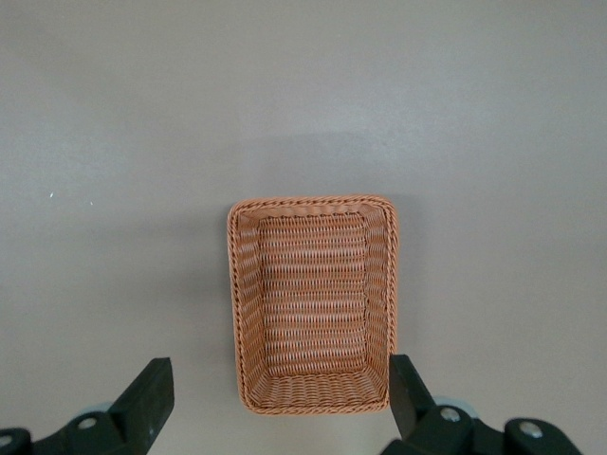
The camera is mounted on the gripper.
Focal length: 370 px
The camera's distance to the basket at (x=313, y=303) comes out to 60 centimetres.
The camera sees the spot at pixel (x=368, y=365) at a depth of 61 centimetres.
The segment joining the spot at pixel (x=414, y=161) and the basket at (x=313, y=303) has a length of 28 centimetres.
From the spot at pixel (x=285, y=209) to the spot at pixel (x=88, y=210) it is 32 centimetres.
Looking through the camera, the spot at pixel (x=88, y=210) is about 58 centimetres away.
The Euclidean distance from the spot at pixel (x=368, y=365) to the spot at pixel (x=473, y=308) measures 20 centimetres.
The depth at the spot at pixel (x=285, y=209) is 55 centimetres.
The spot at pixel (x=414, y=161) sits 56 centimetres from the camera.
